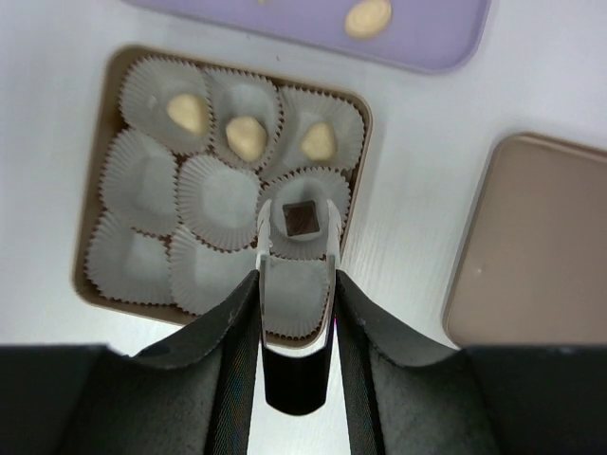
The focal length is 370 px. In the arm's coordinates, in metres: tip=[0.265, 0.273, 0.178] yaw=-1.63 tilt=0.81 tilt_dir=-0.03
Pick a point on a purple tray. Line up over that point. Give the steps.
Purple tray: at (432, 35)
Spot straight below the gripper: (302, 245)
Offset right in the image ~ 0.104 m
Offset up in the image ~ 0.165 m
Image right, in the arm's axes = (cos(yaw), sin(yaw)) = (cos(-1.63), sin(-1.63)) = (-0.059, -0.998)
Image up, in the arm's axes = (-sin(yaw), cos(yaw)) = (0.998, -0.059)
Move = offset right * image right + offset up * image up = 0.104 * (-0.059, -0.998) + 0.165 * (0.998, -0.059) = (0.159, -0.114) m
Target = tip + move = (0.265, 0.273) + (0.159, -0.114) = (0.424, 0.159) m
Length of the move = sqrt(0.159**2 + (-0.114)**2) = 0.196 m
Lined up to begin with (within 0.02 m)? 0.196 >= 0.02, so no
